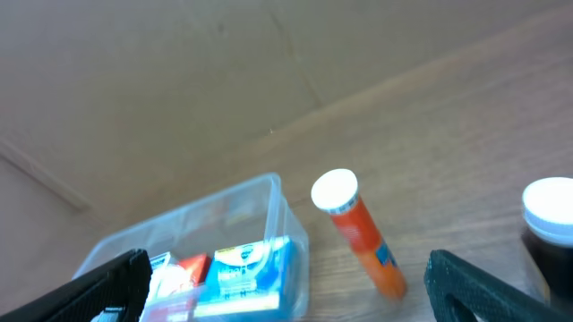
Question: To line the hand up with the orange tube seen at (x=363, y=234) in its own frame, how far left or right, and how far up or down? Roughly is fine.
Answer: Right: 0.06 m and down: 0.07 m.

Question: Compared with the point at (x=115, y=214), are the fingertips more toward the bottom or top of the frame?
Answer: Bottom.

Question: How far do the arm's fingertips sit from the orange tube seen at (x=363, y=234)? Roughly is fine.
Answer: 0.13 m.

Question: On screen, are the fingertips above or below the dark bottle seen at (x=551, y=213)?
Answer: Below.

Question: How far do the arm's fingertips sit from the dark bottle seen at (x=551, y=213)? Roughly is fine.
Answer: 0.15 m.

